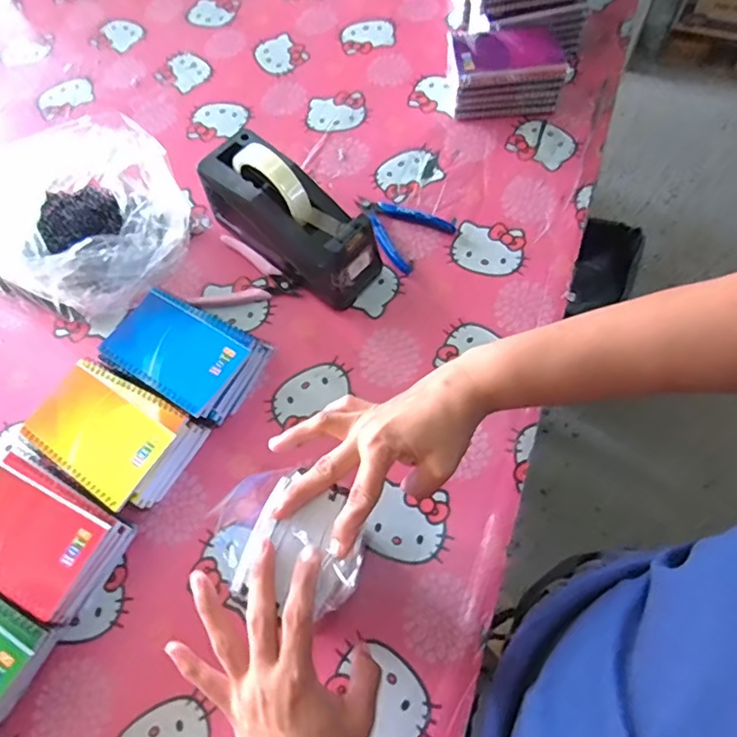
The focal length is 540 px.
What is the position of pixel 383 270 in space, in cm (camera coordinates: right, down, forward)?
(1.6, -11.1, 61.6)

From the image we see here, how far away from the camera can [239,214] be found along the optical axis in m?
0.58

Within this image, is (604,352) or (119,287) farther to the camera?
(119,287)

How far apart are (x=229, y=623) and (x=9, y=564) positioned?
0.23 m

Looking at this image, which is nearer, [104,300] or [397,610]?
[397,610]

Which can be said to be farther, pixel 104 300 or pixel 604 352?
pixel 104 300

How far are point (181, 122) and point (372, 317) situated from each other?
0.41 meters

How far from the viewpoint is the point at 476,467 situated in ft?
1.70

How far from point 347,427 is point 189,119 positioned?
0.56 m

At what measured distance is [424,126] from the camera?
2.325ft

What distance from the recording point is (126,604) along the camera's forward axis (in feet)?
1.53

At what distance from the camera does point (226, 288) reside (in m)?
0.60

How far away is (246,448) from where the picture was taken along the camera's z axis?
52.9 cm

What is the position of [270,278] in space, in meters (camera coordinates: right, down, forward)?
(-0.111, -0.102, 0.608)

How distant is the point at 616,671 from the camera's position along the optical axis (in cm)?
26.4

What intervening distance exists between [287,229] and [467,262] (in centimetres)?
20.6

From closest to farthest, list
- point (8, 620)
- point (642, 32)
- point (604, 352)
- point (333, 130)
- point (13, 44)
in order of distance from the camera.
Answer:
1. point (604, 352)
2. point (8, 620)
3. point (333, 130)
4. point (13, 44)
5. point (642, 32)

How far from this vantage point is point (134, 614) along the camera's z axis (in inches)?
18.30

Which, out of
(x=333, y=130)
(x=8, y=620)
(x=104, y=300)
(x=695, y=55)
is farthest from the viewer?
(x=695, y=55)

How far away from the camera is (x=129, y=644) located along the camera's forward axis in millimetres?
455

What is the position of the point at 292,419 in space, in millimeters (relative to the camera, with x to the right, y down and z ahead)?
(-77, 51, 542)

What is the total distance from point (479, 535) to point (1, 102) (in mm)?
866

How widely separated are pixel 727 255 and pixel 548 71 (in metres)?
1.30
